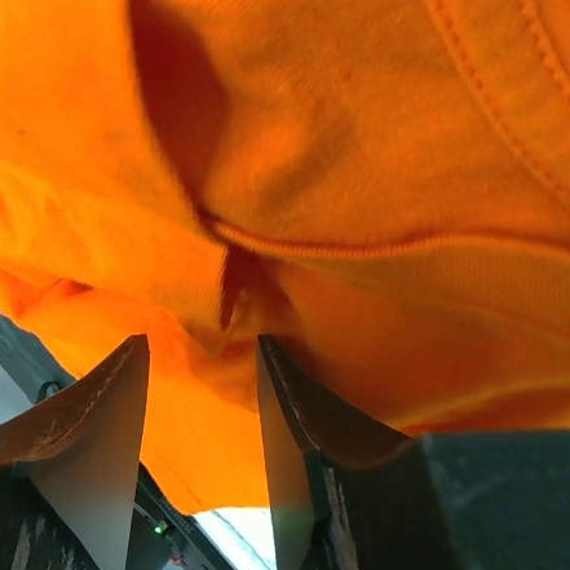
Please report the distance between the fingertips and the orange fabric at (361, 163). 8.3 centimetres
